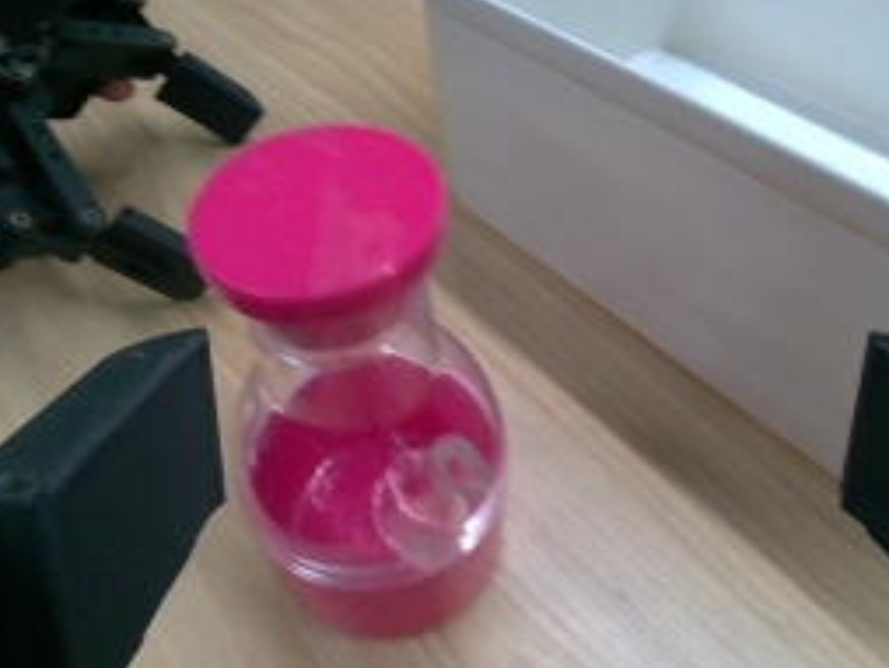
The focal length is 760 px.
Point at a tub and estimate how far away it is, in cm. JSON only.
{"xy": [824, 124], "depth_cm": 32.9}
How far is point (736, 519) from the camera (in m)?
0.211
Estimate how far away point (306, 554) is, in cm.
16.1
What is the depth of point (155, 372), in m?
0.083
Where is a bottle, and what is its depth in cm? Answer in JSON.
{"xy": [369, 417], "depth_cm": 14.4}
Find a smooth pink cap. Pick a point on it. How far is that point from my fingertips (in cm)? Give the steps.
Where the fingertips would meet: at (524, 369), depth ≈ 11.2 cm
Smooth pink cap: at (320, 211), depth ≈ 12.5 cm
Forward = object depth - fingertip depth = 12.5 - 11.2 = 1.3 cm
Right of the fingertips ≈ -3.2 cm
Down from the fingertips ≈ -2.5 cm
Total distance = sqrt(forward^2 + right^2 + down^2) = sqrt(1.3^2 + (-3.2)^2 + (-2.5)^2) = 4.3 cm
